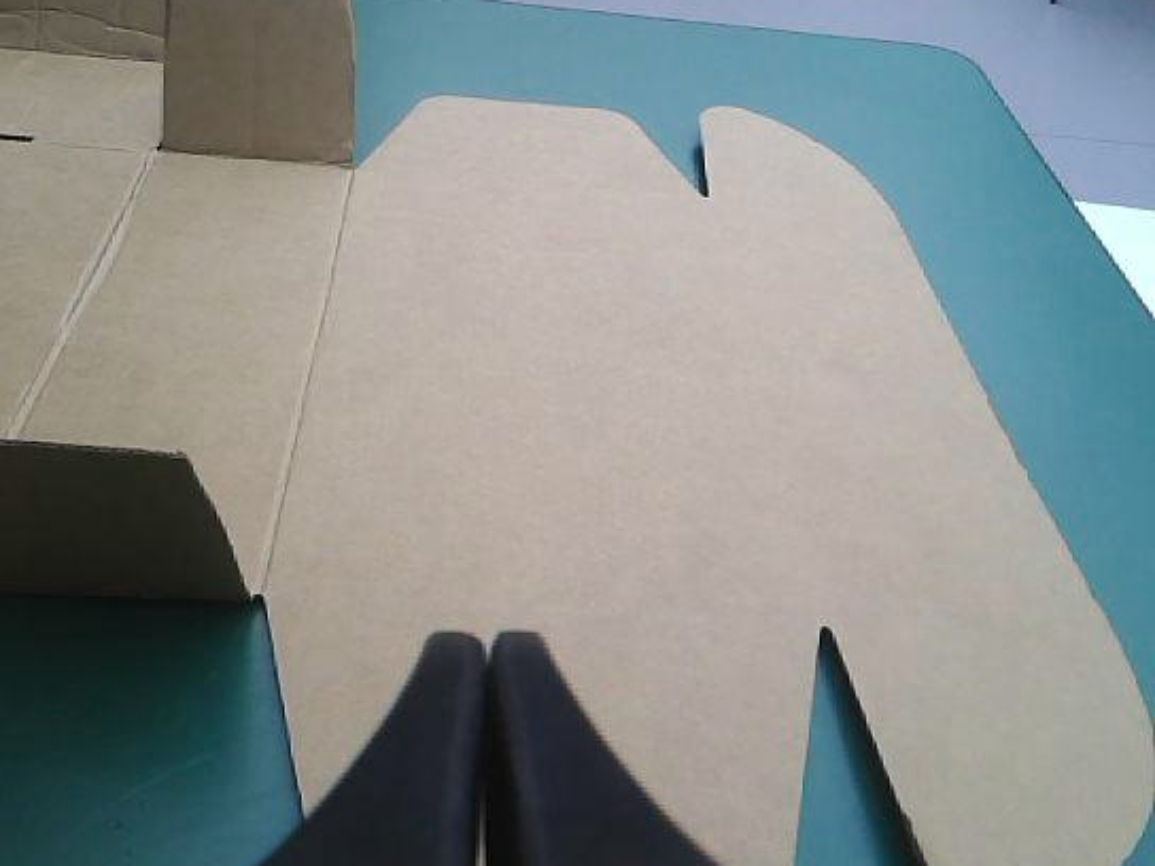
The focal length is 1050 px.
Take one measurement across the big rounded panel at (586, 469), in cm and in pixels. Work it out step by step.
Physical span ≈ 28.9 cm
Endpoints: (306, 407), (1083, 581)
Apparent span = √((1083 − 306)² + (581 − 407)²) = 796 px
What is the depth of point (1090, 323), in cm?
49.6
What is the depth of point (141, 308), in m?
0.430
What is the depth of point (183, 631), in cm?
32.2
